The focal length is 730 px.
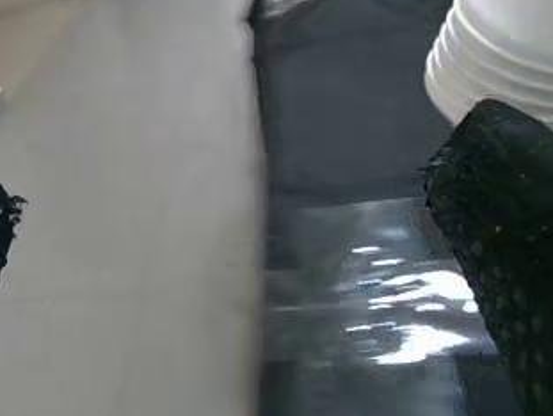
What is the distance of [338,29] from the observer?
577 mm

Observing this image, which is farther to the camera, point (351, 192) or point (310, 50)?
point (310, 50)

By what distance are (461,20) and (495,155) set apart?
13.3 cm

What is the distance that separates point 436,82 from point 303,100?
0.27 meters

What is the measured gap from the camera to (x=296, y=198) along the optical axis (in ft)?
1.28

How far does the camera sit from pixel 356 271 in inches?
13.21

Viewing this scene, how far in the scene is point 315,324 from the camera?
0.31m

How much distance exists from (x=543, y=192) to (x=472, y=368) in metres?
0.21

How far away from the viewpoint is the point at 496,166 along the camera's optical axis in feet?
0.29

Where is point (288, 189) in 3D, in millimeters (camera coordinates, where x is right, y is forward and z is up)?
(7, 398, 10)

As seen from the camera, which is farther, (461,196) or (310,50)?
(310,50)

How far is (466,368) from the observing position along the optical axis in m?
0.28

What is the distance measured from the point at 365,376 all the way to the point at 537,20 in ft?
0.48

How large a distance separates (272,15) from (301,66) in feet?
0.41

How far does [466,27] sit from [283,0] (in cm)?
47.3

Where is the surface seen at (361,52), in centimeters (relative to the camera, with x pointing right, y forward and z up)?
(6.2, 53.4, 11.3)

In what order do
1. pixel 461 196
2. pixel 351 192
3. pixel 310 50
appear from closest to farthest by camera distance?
1. pixel 461 196
2. pixel 351 192
3. pixel 310 50

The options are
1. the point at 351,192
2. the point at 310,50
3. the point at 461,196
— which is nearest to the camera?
the point at 461,196

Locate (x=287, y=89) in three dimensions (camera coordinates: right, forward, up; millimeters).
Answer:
(8, 503, 81)

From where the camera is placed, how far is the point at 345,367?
29.0 cm

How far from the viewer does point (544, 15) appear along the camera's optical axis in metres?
0.19

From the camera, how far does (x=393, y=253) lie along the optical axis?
1.125 ft
